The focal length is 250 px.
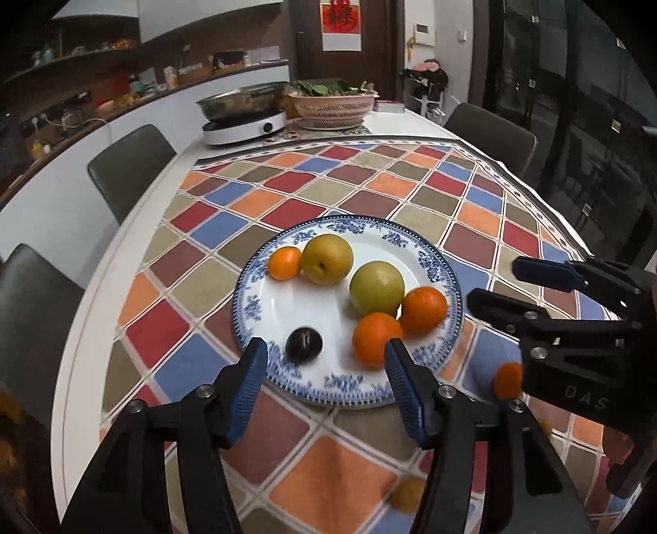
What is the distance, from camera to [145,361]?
0.645 ft

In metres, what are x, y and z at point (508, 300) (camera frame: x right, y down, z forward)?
(0.095, 0.011, 0.107)

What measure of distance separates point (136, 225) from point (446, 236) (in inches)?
20.15

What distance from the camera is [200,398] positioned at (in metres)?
0.071

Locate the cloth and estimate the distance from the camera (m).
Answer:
[370, 197], 0.357 m

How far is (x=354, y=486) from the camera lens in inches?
5.18

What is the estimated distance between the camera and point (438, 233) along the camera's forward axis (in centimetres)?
29.9

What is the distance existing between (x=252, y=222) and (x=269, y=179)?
13.1 cm

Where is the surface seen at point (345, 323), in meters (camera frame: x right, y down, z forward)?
(0.017, 0.039, 0.219)

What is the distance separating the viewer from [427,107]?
156.8 centimetres

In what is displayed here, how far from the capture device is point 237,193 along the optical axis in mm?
392

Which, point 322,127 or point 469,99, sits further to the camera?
point 469,99

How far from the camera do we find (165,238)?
326 mm

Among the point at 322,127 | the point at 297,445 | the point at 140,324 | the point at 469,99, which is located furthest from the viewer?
the point at 469,99

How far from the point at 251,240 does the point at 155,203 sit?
0.294m

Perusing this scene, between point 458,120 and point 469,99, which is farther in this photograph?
point 469,99

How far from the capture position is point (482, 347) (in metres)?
0.194

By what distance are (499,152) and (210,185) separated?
29.35 inches
